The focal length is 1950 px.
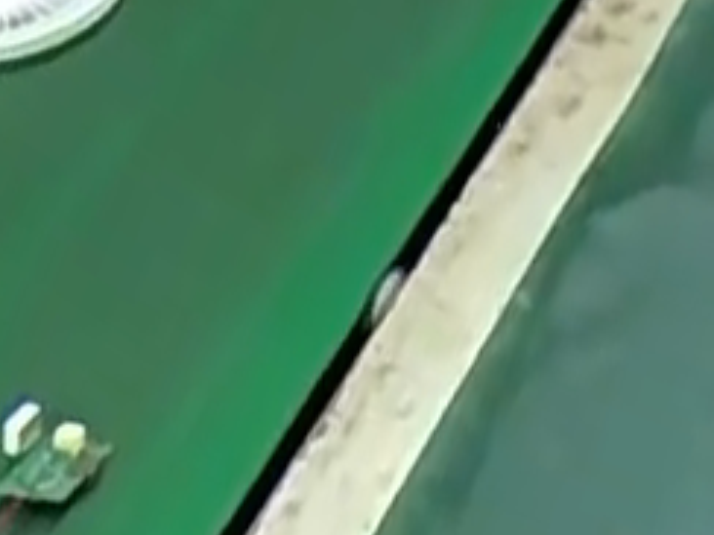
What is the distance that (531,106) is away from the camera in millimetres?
610

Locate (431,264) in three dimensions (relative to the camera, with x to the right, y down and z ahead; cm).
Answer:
(2.1, -0.1, 55.0)

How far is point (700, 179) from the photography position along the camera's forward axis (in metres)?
0.55

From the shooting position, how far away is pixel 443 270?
55.1 cm

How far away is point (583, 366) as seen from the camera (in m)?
0.51

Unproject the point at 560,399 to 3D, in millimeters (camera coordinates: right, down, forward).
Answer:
(52, 34, 498)

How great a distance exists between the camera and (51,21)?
668mm

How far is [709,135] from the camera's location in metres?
0.57

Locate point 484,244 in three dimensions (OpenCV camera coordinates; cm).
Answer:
(3.7, -0.7, 56.3)

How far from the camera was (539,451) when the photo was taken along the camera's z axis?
487mm

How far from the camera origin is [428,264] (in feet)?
1.80

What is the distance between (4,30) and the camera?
0.66m
